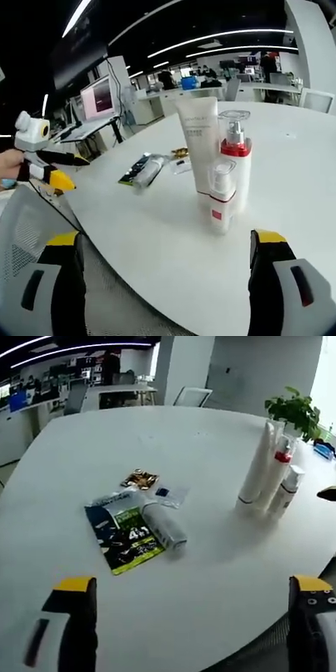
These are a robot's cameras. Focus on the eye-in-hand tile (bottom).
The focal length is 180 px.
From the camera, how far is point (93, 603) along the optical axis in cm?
8.3

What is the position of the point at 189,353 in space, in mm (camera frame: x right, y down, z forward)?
(253, -2449, 2051)

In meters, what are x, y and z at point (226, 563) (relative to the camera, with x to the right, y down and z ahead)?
(0.085, 0.091, 0.241)

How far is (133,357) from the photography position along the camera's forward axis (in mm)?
3837

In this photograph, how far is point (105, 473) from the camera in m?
0.39

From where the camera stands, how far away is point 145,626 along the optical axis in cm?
17.1

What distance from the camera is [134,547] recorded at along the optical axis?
0.25 metres

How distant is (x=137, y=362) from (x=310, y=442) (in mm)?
5293

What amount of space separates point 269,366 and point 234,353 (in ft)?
2.93

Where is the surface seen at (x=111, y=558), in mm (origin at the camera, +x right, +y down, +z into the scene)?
(-84, 78, 236)

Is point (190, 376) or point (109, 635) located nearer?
point (109, 635)

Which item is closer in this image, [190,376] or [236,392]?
[190,376]

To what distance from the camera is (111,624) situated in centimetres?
16.7

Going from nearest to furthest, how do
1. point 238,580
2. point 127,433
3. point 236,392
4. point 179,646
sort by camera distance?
1. point 179,646
2. point 238,580
3. point 127,433
4. point 236,392

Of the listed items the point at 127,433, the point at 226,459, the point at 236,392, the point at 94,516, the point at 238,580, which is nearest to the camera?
the point at 238,580

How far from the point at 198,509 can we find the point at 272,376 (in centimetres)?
301.1

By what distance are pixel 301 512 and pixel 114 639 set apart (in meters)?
0.46

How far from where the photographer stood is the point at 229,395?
2809 mm

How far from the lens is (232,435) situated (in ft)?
2.29

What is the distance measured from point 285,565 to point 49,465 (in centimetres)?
61.4

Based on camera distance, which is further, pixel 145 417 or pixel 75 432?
pixel 145 417

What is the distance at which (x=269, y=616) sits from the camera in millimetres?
173

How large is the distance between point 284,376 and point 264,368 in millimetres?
415
